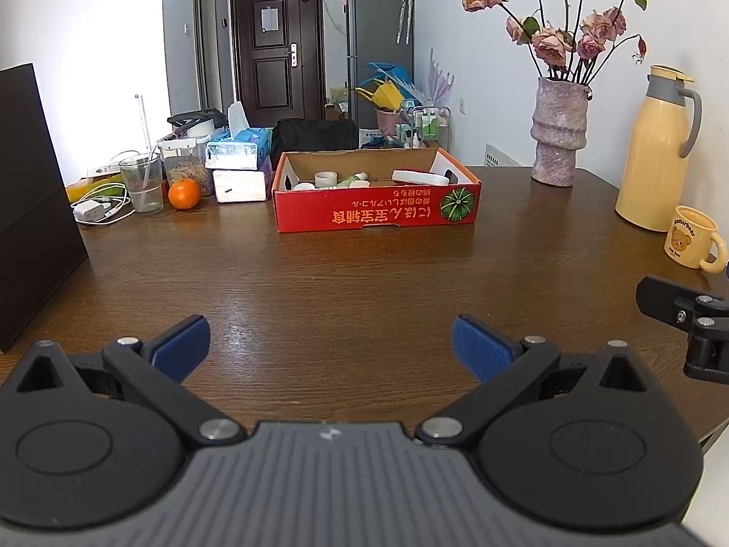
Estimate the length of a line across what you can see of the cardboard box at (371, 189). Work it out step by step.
True size ≈ 32.4 cm
Endpoints: (273, 193), (480, 185)
Apparent size = √((480 - 273)² + (193 - 185)²) = 207 px
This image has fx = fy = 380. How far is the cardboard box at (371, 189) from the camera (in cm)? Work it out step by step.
Depth = focal length × true size / apparent size = 380 × 32.4 / 207 = 59.5 cm
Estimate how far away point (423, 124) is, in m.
2.125
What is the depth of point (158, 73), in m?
2.559
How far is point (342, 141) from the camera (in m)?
1.958
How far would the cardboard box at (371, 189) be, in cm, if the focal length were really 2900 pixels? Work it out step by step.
Depth = focal length × true size / apparent size = 2900 × 32.4 / 207 = 453.9 cm
